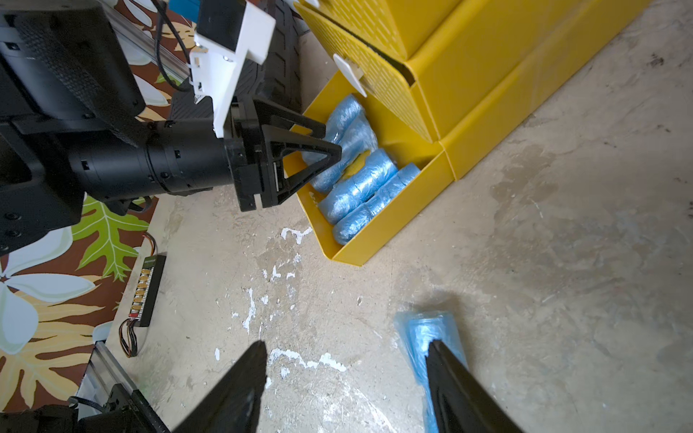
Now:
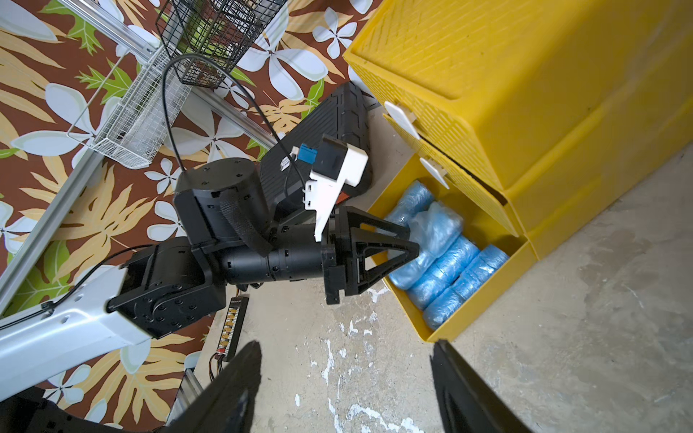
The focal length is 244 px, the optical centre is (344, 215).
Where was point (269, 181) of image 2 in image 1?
[182, 118]
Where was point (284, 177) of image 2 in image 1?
[199, 111]
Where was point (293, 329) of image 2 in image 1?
[214, 283]
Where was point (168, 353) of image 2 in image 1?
[66, 326]
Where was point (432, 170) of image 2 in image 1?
[346, 71]
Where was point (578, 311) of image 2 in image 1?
[487, 228]
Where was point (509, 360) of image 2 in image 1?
[422, 283]
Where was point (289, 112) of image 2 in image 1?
hidden
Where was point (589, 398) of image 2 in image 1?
[489, 308]
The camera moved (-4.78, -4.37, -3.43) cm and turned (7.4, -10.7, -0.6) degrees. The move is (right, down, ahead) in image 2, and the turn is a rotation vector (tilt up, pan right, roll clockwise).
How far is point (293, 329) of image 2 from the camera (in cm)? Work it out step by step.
Same point in image 1: (214, 283)
Lens distortion: small, but non-square pixels can throw off triangulation
Depth by eye ≈ 47.5 cm
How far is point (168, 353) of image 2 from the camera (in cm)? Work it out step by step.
Same point in image 1: (66, 326)
Lens distortion: small, but non-square pixels can throw off triangulation
Depth by eye ≈ 68.5 cm
